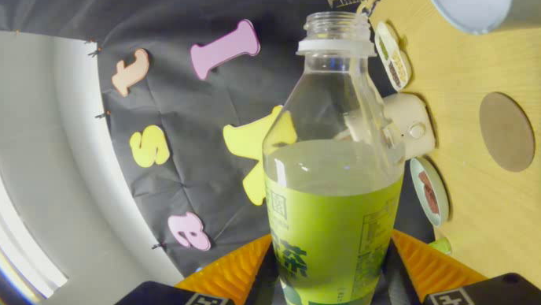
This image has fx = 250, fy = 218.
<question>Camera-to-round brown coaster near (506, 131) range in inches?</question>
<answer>8.7</answer>
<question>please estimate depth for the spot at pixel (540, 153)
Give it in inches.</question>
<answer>6.0</answer>
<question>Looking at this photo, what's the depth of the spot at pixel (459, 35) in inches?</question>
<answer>9.8</answer>
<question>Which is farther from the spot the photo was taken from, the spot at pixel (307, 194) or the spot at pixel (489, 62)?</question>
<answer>spot at pixel (489, 62)</answer>
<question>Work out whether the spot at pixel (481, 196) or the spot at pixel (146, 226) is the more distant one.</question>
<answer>spot at pixel (146, 226)</answer>
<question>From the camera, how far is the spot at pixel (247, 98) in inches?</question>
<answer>33.9</answer>
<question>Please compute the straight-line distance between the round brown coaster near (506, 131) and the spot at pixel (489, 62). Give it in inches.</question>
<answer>4.3</answer>
